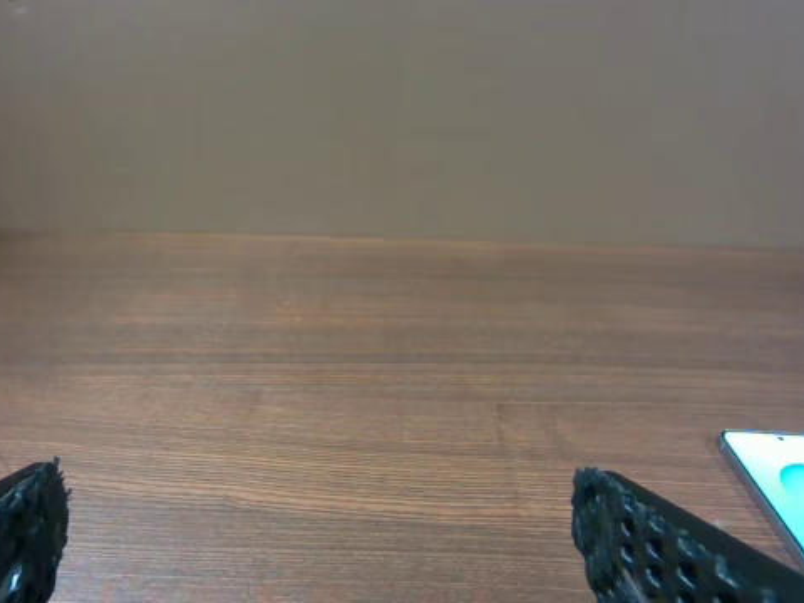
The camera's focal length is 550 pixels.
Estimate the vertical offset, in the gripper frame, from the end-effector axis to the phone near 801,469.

Down: 15.3cm.

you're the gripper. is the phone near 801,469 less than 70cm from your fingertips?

Yes.

